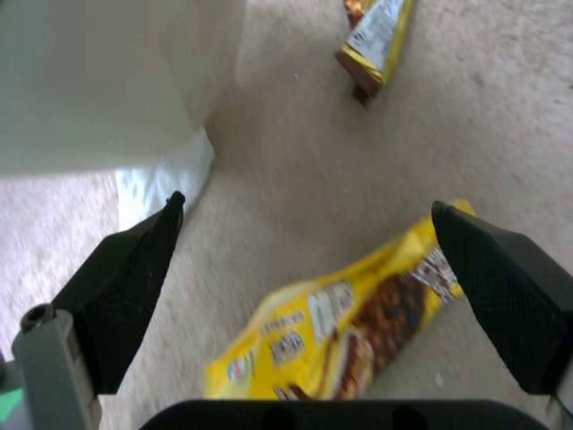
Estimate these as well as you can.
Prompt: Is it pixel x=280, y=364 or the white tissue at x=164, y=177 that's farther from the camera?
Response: the white tissue at x=164, y=177

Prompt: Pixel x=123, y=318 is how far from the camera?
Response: 8.4 centimeters

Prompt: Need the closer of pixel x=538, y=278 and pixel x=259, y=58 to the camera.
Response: pixel x=538, y=278

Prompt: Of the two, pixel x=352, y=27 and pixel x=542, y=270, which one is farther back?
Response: pixel x=352, y=27

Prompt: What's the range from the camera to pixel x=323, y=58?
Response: 26.4 centimeters

